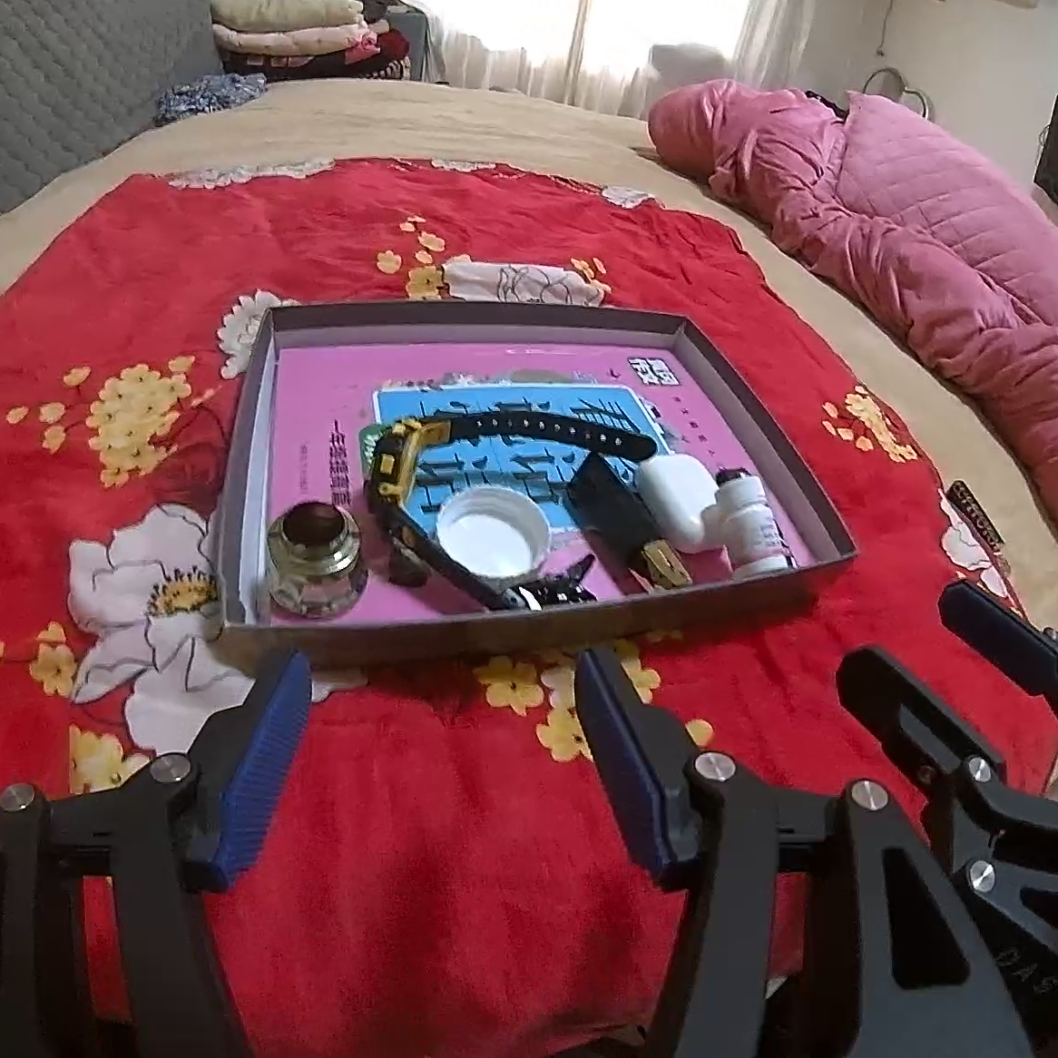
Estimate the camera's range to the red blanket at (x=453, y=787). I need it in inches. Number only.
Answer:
7.2
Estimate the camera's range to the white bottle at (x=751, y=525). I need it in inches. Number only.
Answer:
8.8
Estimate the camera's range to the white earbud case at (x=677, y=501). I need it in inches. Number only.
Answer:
10.1
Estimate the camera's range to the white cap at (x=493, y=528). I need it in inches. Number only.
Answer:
9.8
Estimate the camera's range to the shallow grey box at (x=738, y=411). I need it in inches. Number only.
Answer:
12.8
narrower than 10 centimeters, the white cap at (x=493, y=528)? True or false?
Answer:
True
